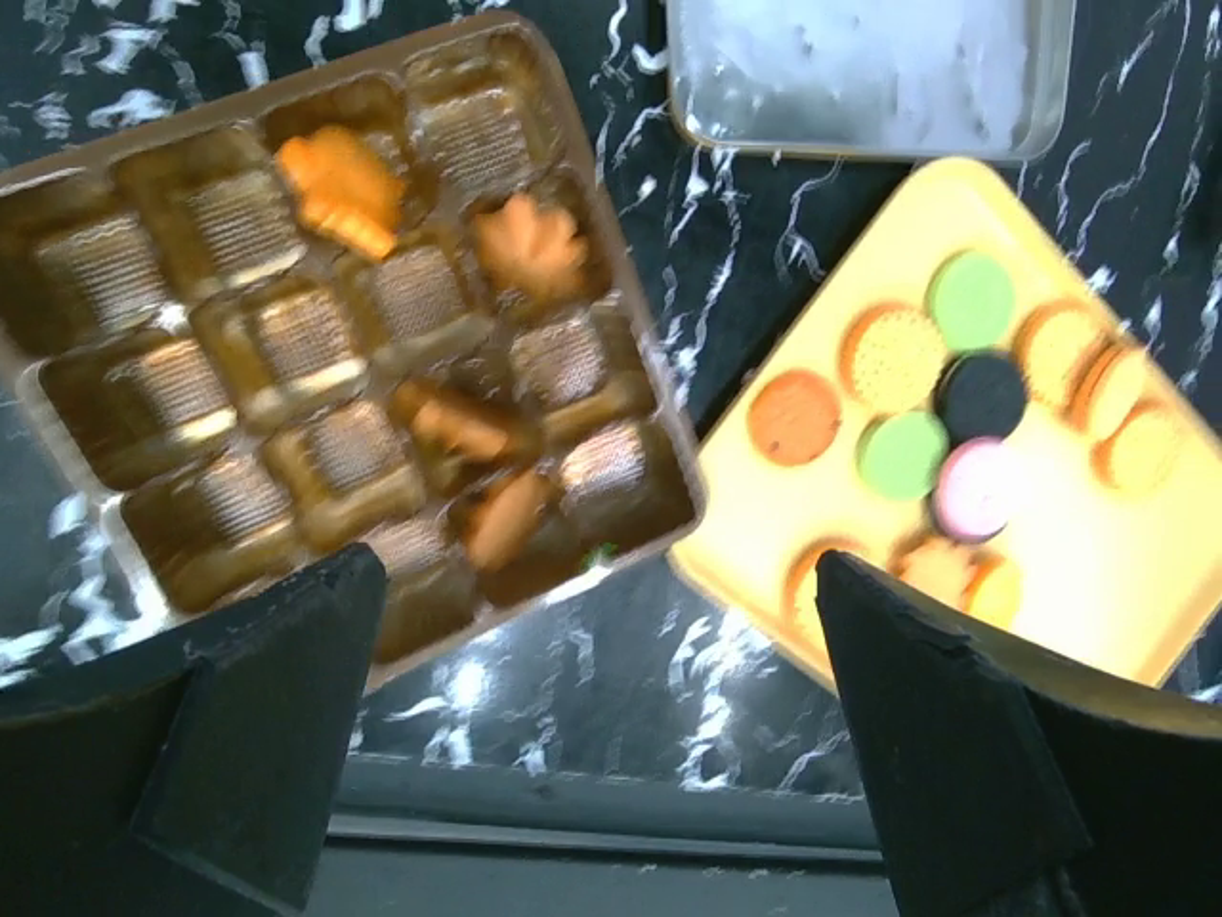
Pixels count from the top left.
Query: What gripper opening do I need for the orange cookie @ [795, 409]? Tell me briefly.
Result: Something like 4.2 cm.
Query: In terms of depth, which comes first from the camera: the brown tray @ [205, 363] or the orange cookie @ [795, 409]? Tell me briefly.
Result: The brown tray is closer.
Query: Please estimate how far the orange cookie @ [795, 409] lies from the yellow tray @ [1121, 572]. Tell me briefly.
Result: It comes to 22.7 cm.
